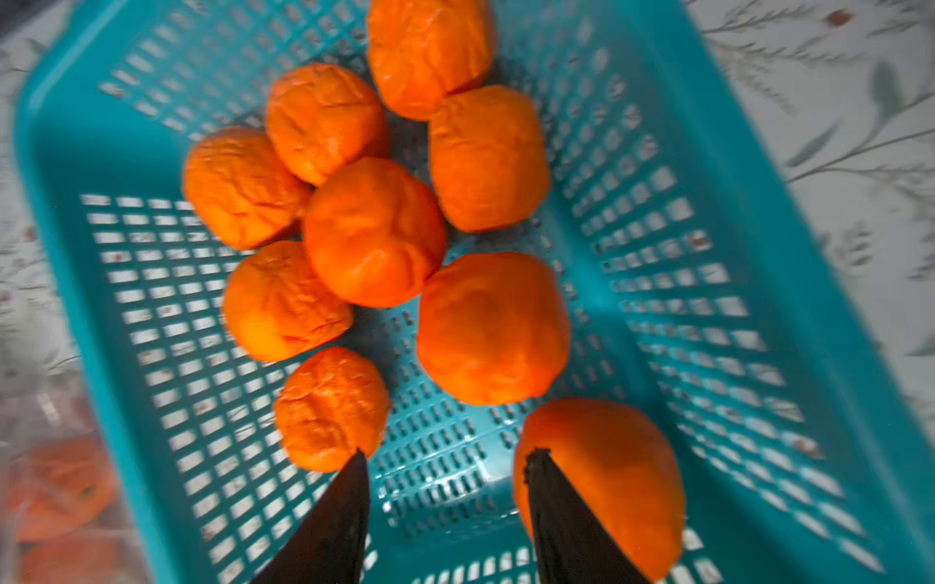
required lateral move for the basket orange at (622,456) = right
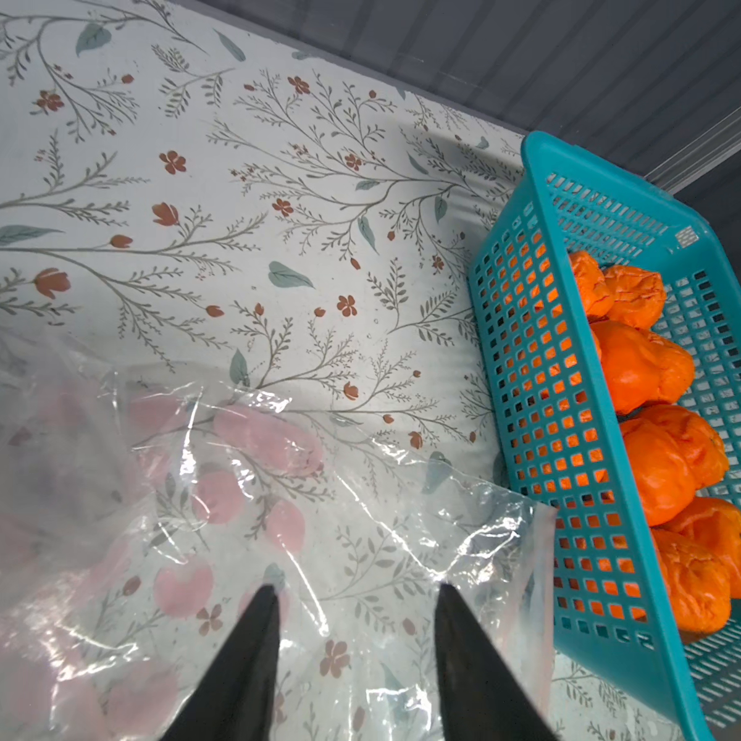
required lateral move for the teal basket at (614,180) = right
